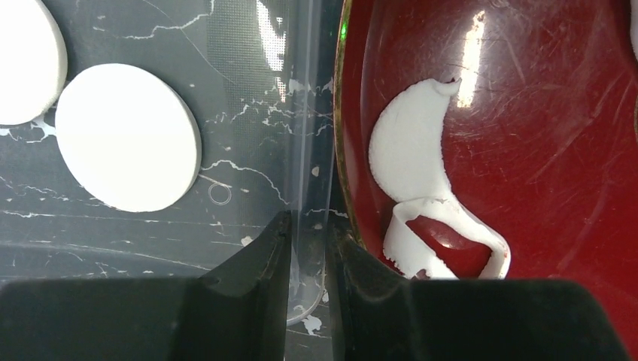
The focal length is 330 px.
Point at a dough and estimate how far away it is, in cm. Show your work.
Position in the image: (129, 142)
Edges: (71, 81), (184, 194)
Apparent size = √((184 − 71)² + (194 − 81)²) = 160 px
Real size ≈ 6.6 cm
Distance from the camera = focal length × real size ÷ apparent size = 330 × 6.6 ÷ 160 = 13.6 cm
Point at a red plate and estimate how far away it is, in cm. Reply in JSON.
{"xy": [541, 147], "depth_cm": 13.1}
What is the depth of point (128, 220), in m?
0.157
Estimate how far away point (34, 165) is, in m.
0.151
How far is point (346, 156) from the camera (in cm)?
12.4
